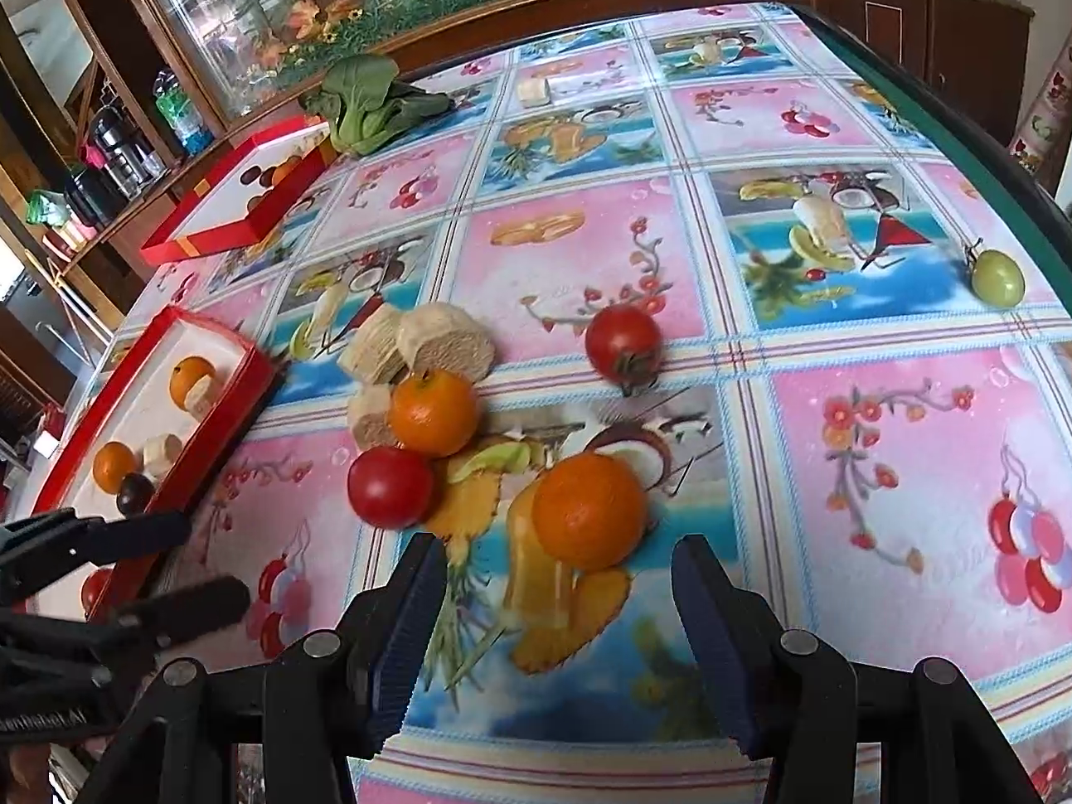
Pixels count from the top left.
From the image, the width of the orange seen at (x=590, y=506) is estimated at 33 millimeters.
The orange seen at (x=590, y=506) is at a depth of 142 millimeters.
Of the two, the tray seen at (x=134, y=405) and the tomato seen at (x=392, y=484), the farther is the tray.
